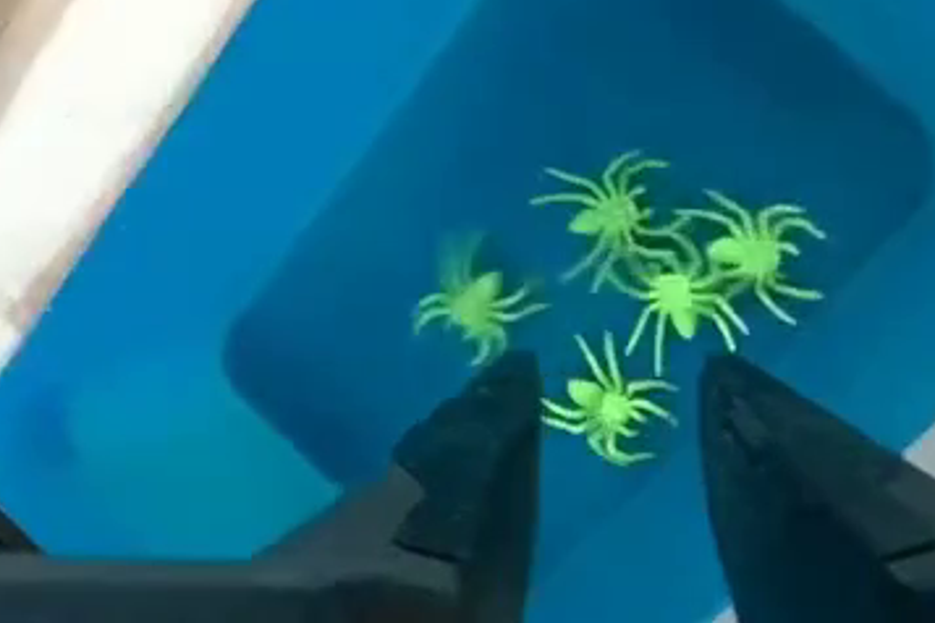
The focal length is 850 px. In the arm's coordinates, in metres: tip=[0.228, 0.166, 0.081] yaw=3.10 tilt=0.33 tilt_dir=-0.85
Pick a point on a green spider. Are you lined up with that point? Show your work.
Green spider: pixel (750, 249)
Spot straight below the gripper: (685, 288)
Offset right in the picture ≈ 0.015 m
Offset up in the picture ≈ 0.010 m
Picture right, in the arm's axes = (cos(yaw), sin(yaw)) = (cos(3.10), sin(3.10)) = (-0.999, 0.042)
Picture up, in the arm's axes = (-sin(yaw), cos(yaw)) = (-0.042, -0.999)
Move = offset right × picture right + offset up × picture up = 0.015 × (-0.999, 0.042) + 0.010 × (-0.042, -0.999) = (-0.015, -0.009) m
Goal = tip + move = (0.228, 0.166) + (-0.015, -0.009) = (0.213, 0.157) m
Length of the move = √((-0.015)² + (-0.009)²) = 0.017 m
Lined up (within 0.02 m)? 0.017 < 0.02, so yes
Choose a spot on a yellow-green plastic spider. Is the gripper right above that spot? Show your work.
Yellow-green plastic spider: pixel (606, 414)
Spot straight below the gripper: (685, 288)
Offset right in the picture ≈ -0.019 m
Offset up in the picture ≈ -0.032 m
Picture right, in the arm's axes = (cos(yaw), sin(yaw)) = (cos(3.10), sin(3.10)) = (-0.999, 0.042)
Picture up, in the arm's axes = (-sin(yaw), cos(yaw)) = (-0.042, -0.999)
Move = offset right × picture right + offset up × picture up = -0.019 × (-0.999, 0.042) + (-0.032) × (-0.042, -0.999) = (0.020, 0.031) m
Goal = tip + move = (0.228, 0.166) + (0.020, 0.031) = (0.248, 0.197) m
Length of the move = √(0.020² + 0.031²) = 0.037 m
Lined up (within 0.02 m)? 0.037 ≥ 0.02, so no
